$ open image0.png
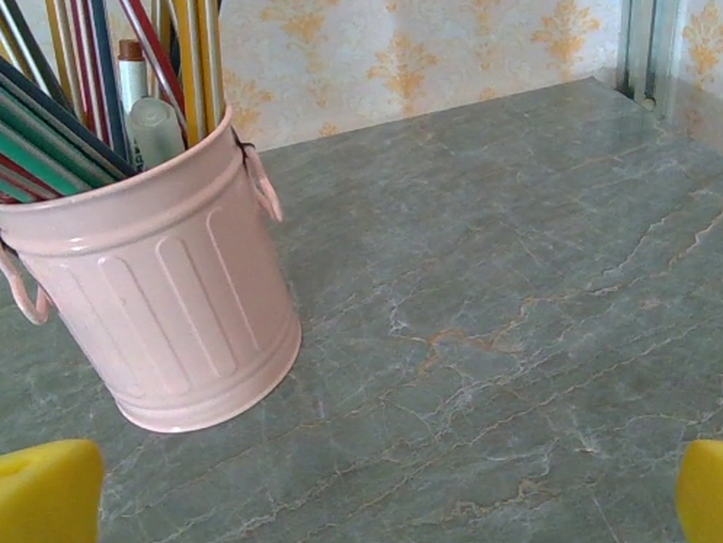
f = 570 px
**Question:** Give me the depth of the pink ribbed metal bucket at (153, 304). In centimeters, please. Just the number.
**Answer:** 20.3

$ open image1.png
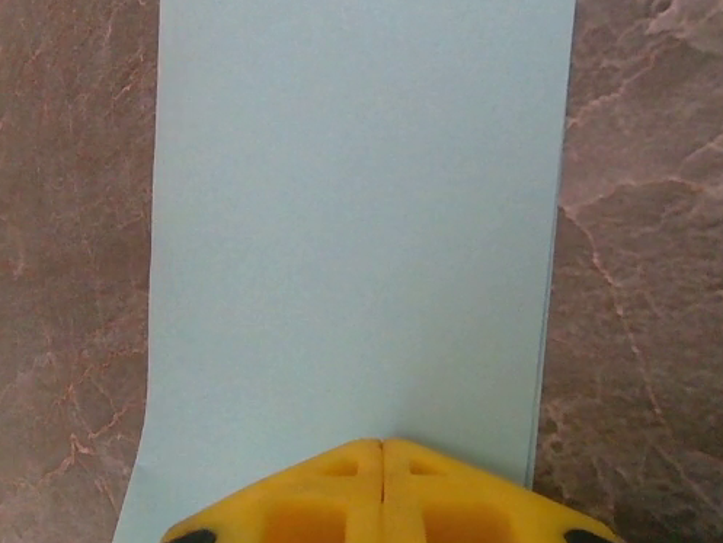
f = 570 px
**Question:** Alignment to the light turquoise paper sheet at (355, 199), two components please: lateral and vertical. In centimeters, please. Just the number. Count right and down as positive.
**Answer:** (-0.6, -4.0)

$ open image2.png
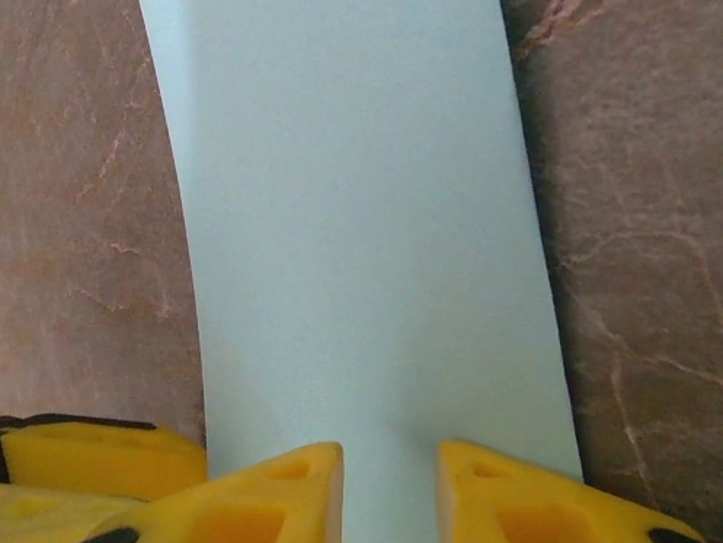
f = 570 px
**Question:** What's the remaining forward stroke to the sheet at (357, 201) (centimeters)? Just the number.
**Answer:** 2.4

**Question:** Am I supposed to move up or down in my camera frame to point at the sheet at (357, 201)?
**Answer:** up

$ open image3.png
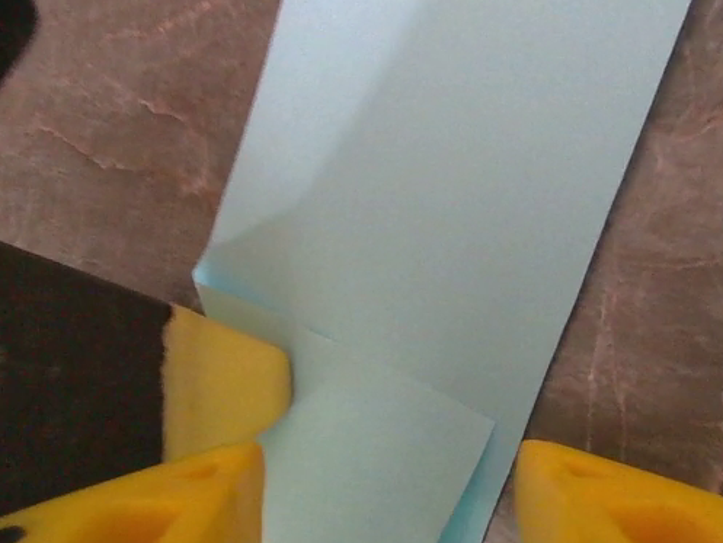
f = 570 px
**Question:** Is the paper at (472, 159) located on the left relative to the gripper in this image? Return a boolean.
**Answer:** False

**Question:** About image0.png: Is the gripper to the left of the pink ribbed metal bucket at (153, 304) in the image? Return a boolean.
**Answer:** False

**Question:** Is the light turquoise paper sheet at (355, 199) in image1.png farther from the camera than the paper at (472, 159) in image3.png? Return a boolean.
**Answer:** False

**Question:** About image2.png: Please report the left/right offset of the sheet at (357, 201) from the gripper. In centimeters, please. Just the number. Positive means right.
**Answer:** -0.6

